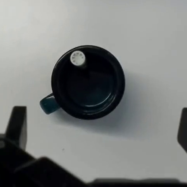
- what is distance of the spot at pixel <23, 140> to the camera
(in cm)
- About 13.4 cm.
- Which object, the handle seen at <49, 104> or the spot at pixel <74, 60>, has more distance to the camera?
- Probably the handle seen at <49, 104>.
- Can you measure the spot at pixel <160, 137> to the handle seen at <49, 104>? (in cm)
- Roughly 19.2 cm in a straight line.
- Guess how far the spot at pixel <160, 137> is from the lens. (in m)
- Depth: 0.485 m.
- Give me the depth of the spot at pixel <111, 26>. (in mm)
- Its depth is about 486 mm.
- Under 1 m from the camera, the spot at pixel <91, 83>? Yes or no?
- yes
